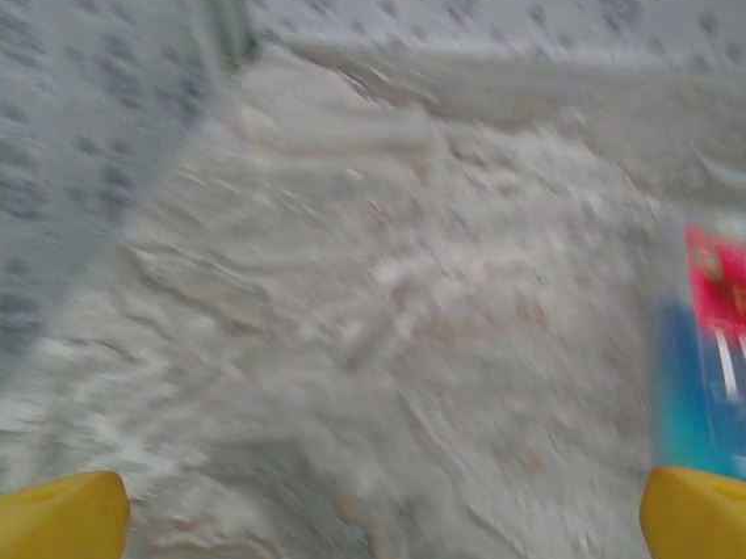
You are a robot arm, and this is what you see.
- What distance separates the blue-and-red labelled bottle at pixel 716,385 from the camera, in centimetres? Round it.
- 16 centimetres
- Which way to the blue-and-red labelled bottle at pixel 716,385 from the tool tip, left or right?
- Right
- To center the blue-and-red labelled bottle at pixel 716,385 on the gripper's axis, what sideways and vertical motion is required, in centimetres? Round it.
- 11 centimetres to the right / 2 centimetres down
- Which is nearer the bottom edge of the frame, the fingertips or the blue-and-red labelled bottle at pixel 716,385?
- The fingertips
